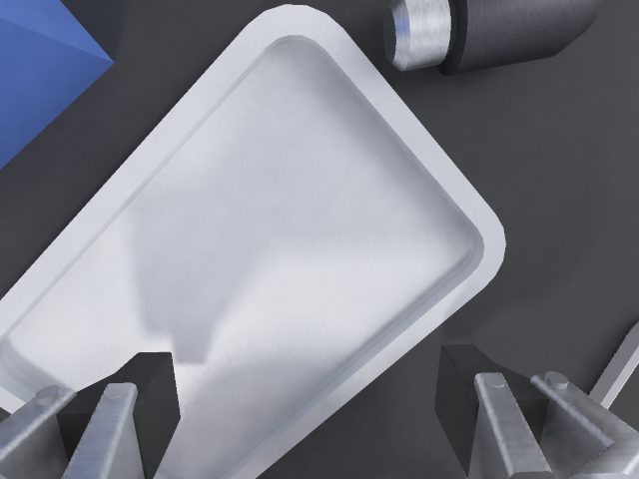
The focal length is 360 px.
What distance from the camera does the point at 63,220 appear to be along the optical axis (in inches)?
4.10

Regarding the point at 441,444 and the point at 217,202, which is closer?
the point at 217,202

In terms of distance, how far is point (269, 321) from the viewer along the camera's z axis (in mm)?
114

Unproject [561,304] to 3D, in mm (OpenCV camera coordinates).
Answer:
(83, 22, 123)

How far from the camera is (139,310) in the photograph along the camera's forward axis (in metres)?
0.110

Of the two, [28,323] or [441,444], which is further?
[441,444]

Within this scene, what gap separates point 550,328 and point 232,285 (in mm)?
110

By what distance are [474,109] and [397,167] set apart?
0.090ft

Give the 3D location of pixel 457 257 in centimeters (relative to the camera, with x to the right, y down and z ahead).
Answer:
(4.3, 0.6, 11.2)

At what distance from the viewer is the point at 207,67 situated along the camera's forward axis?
0.095m

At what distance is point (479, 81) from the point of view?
101 millimetres

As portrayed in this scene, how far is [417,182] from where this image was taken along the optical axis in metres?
0.105

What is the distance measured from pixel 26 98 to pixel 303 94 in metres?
0.064

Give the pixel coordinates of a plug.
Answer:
(481, 32)

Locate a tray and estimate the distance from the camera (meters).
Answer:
(258,250), 0.107 meters

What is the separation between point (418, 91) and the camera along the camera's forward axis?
100 millimetres

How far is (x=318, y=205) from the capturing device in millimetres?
105

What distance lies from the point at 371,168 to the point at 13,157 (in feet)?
0.326

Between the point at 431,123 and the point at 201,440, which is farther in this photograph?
the point at 201,440
